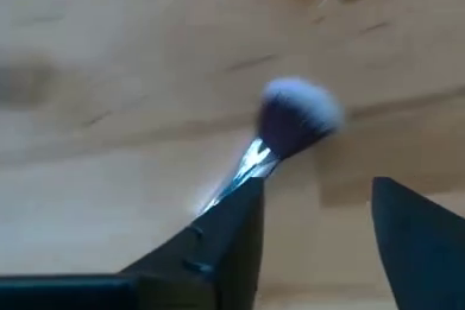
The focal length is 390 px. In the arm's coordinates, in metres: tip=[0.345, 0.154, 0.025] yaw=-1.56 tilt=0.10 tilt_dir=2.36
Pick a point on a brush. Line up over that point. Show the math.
Brush: pixel (300, 118)
Spot straight below the gripper: (323, 141)
Error right in the image ~ -0.008 m
Error up in the image ~ 0.012 m
Image right, in the arm's axes = (cos(yaw), sin(yaw)) = (cos(-1.56), sin(-1.56)) = (0.011, -1.000)
Image up, in the arm's axes = (-sin(yaw), cos(yaw)) = (1.000, 0.011)
Move = error right * image right + error up * image up = -0.008 * (0.011, -1.000) + 0.012 * (1.000, 0.011) = (0.012, 0.008) m
New position = tip + move = (0.345, 0.154) + (0.012, 0.008) = (0.357, 0.162) m
Distance to move = sqrt(0.012**2 + 0.008**2) = 0.014 m
Lined up before moving (within 0.02 m)? 0.014 < 0.02, so yes
